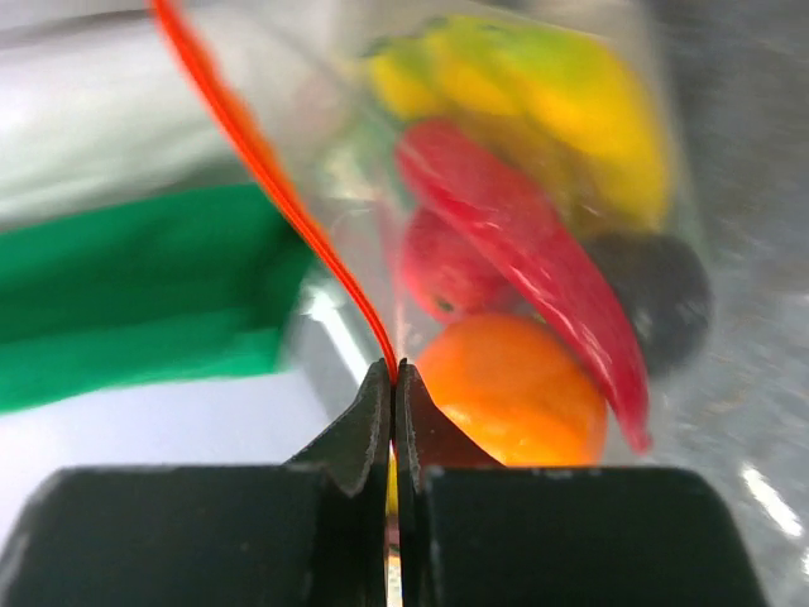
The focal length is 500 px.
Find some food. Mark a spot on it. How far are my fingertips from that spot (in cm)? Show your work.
Where the fingertips would meet: pixel (395, 374), depth ~ 14.9 cm
Food: pixel (655, 275), depth ~ 31.3 cm
Forward = object depth - fingertip depth = 31.3 - 14.9 = 16.4 cm
Right of the fingertips ~ 16.3 cm
Down from the fingertips ~ -4.0 cm
Total distance = sqrt(forward**2 + right**2 + down**2) = sqrt(16.4**2 + 16.3**2 + (-4.0)**2) = 23.5 cm
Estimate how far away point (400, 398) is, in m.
0.114
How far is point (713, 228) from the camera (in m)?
0.277
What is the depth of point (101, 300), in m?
0.147
